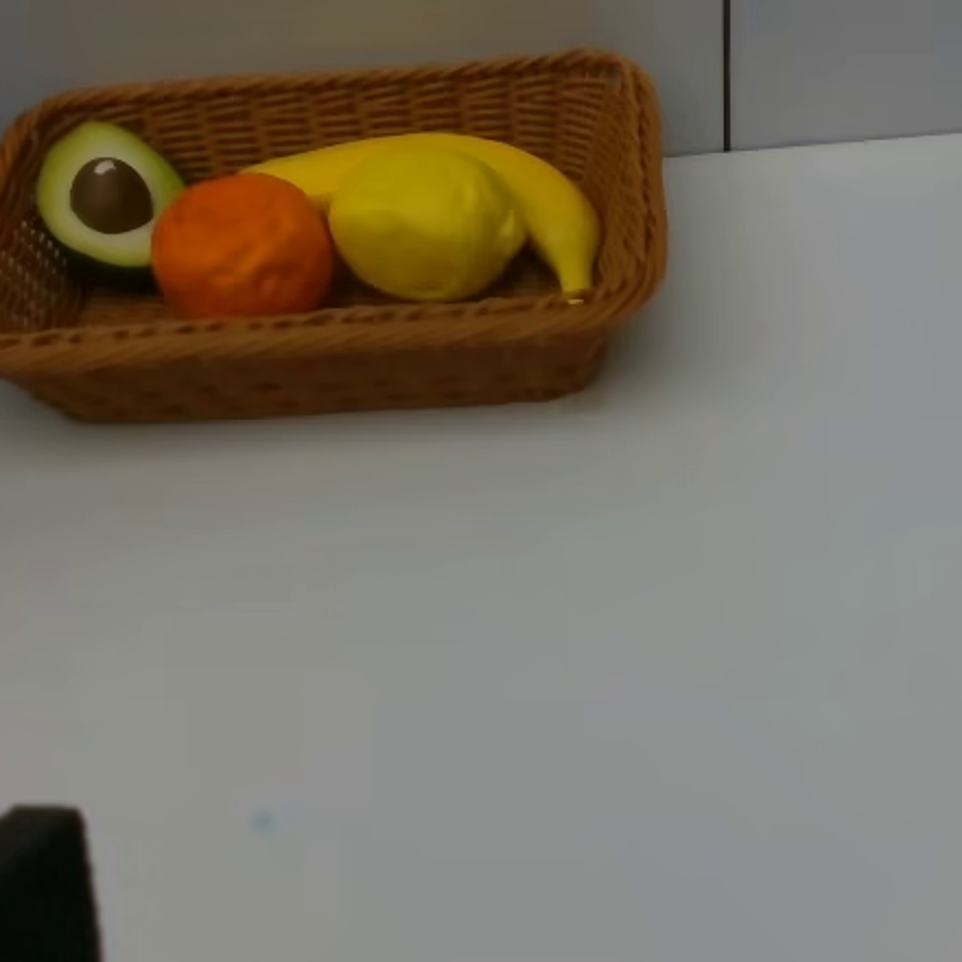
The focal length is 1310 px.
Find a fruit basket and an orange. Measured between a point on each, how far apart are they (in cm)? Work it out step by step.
Fruit basket: at (12, 311), depth ≈ 56.5 cm
Orange: at (241, 245), depth ≈ 53.8 cm
Offset across the image ≈ 10.6 cm
Depth offset = 56.5 − 53.8 = 2.7 cm
Straight-line distance = √(offset across the image² + depth offset²) = √(10.6² + 2.7²) = 10.9 cm
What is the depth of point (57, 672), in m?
0.481
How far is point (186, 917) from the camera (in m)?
0.410
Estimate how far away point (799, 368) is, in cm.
55.7
